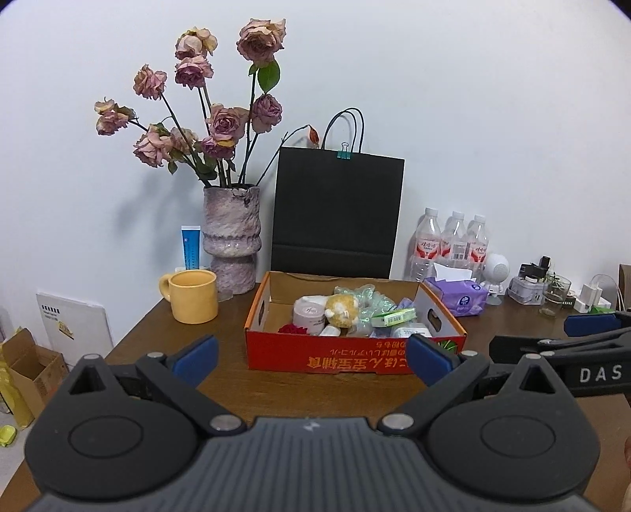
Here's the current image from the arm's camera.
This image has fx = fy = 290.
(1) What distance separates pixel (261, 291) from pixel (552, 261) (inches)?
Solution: roughly 35.9 in
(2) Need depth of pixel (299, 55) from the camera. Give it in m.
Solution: roughly 0.581 m
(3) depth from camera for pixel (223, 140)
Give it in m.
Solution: roughly 0.456 m
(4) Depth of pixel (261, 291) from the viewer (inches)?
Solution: roughly 19.9 in
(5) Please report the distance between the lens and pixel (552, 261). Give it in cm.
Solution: roughly 73.5 cm
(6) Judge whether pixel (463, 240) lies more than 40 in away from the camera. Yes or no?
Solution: no
